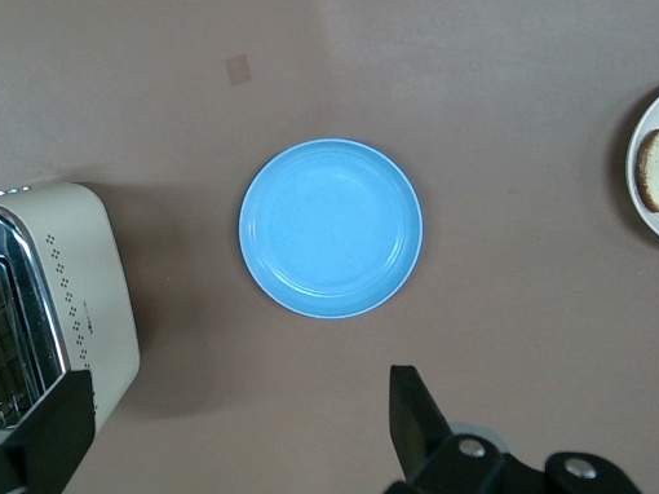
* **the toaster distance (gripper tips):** 11.8 inches.
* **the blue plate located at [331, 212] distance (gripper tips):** 15.8 inches.
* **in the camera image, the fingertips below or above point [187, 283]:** Below.
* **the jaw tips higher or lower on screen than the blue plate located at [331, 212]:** Lower.
